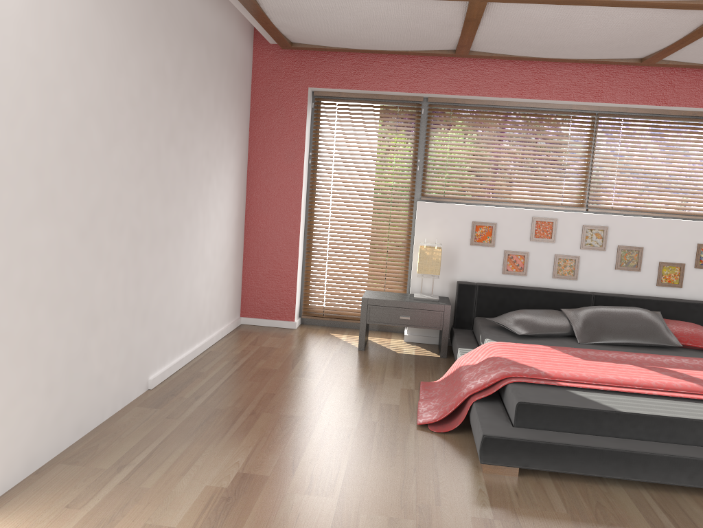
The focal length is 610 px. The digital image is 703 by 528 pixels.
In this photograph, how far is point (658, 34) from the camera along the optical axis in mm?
3802

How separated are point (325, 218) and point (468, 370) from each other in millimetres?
2355

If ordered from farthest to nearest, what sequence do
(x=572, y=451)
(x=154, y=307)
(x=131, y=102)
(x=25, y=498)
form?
(x=154, y=307) > (x=131, y=102) > (x=572, y=451) > (x=25, y=498)

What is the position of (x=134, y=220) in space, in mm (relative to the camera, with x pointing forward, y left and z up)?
(3261, 1160, 233)

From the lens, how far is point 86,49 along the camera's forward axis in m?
2.67

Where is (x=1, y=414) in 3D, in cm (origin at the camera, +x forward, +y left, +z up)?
(229, 132, -57)

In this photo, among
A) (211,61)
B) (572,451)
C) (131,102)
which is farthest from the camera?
(211,61)

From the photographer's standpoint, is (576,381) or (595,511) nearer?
(595,511)

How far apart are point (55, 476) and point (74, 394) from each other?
0.41 meters

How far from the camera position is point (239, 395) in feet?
11.9

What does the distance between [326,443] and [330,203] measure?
9.33 ft

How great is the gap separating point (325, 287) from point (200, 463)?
9.89 feet

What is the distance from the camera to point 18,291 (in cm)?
234

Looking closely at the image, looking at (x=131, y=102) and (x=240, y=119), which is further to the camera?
(x=240, y=119)

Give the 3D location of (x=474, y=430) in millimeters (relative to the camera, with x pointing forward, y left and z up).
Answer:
(2988, -605, -817)

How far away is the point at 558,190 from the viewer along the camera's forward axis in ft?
17.4

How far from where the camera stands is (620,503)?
2605 mm

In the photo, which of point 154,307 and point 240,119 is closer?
point 154,307

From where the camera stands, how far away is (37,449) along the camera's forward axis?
8.33 feet

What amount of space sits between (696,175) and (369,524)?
4.35m

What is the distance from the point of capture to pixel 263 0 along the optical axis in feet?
12.4

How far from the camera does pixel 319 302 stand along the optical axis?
558 cm

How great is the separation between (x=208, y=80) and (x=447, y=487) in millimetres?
3058
